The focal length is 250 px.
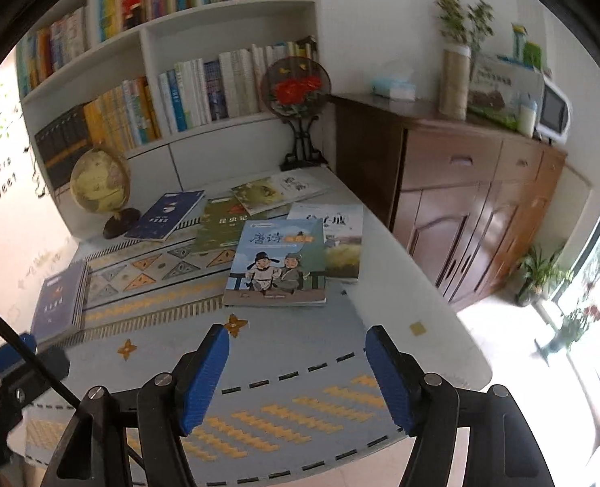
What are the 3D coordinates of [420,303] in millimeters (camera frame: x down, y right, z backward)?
(94, 196, -362)

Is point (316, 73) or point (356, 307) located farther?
point (316, 73)

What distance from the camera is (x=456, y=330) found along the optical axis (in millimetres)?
318

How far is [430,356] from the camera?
0.958 feet

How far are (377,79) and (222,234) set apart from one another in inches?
26.31

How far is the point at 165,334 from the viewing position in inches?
13.37

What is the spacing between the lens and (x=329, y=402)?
0.843 ft

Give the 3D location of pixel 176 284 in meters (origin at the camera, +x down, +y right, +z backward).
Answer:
(0.073, -0.233, -0.426)

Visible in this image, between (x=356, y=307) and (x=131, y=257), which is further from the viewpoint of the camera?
(x=131, y=257)

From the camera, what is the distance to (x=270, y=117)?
2.231ft

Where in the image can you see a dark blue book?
[167, 215]

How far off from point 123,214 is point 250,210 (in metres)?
0.429

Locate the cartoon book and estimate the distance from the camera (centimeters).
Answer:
(278, 264), 43.2 centimeters

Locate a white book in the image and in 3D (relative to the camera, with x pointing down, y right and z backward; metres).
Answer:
(343,246), at (0.005, 0.082, -0.462)

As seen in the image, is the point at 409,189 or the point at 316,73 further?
the point at 316,73

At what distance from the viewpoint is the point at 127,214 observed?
2.047 ft

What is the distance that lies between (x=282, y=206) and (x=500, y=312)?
1413mm

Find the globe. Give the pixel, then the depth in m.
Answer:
[99, 185], 0.457 m

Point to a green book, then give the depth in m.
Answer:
[222,229], 0.536 m

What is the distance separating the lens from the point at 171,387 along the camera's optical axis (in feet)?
0.212

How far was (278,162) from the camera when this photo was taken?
0.777m

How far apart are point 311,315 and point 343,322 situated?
0.048 meters

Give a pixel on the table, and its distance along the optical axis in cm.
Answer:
[400,285], 39.1 cm
